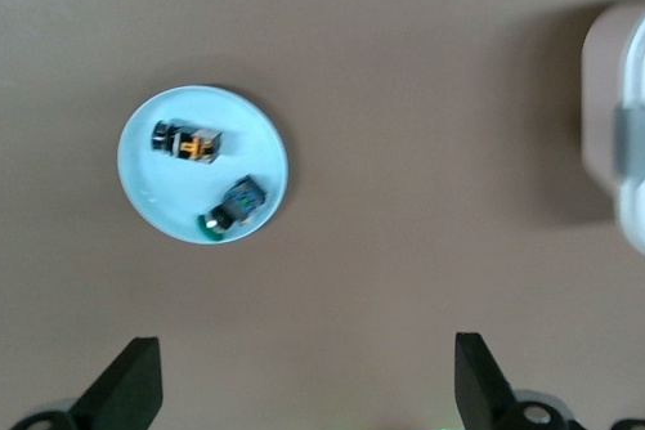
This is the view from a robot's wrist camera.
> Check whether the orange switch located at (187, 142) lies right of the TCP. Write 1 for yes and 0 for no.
0
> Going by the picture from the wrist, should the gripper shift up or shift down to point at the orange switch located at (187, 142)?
up
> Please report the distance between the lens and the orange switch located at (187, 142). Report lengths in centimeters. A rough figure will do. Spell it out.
fifty-three centimetres
